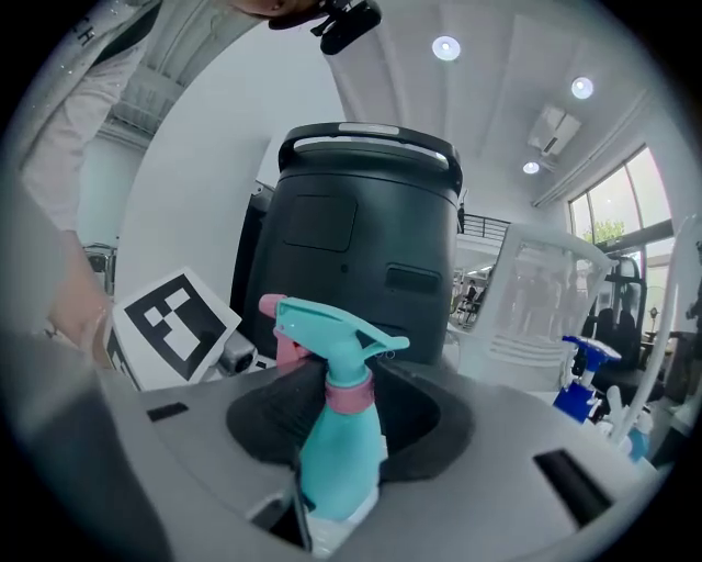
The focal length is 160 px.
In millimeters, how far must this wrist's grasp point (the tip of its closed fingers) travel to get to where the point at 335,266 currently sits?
247

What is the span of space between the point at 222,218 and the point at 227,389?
36.2 centimetres

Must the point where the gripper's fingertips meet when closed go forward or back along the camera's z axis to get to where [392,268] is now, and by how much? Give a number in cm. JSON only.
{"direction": "forward", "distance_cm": 22.4}

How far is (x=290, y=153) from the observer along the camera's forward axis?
0.37 m

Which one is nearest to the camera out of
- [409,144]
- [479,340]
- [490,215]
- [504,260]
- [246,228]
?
[409,144]

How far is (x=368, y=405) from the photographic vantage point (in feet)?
0.30

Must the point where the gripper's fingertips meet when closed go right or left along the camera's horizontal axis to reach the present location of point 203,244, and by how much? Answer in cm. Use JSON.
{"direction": "left", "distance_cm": 28.0}

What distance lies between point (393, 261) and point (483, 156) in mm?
6490

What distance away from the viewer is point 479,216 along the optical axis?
4.71 meters

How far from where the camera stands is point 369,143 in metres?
0.34

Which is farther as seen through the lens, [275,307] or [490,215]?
[490,215]

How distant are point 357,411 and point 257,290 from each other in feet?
1.27

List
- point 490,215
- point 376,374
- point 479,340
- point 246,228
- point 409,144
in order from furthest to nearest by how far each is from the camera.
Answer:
point 490,215, point 246,228, point 479,340, point 409,144, point 376,374

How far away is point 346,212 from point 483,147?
251.35 inches

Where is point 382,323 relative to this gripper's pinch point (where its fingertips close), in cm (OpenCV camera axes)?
(7.3, 4.2, 22.4)

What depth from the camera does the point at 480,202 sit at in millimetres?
4602

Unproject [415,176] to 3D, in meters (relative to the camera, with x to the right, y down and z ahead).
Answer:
(0.150, -0.235, 0.335)

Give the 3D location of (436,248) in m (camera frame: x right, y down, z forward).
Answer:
(0.188, -0.063, 0.337)

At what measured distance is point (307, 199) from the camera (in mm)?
359

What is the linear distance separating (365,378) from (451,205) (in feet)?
1.40

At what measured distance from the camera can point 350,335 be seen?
0.299ft

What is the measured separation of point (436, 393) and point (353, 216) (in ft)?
1.10

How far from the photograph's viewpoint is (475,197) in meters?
4.63

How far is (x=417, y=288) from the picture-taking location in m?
0.33

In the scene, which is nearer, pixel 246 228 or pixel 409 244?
pixel 409 244

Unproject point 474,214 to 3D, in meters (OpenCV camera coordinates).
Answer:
(4.443, -2.246, 4.906)

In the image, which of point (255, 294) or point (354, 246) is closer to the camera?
point (354, 246)
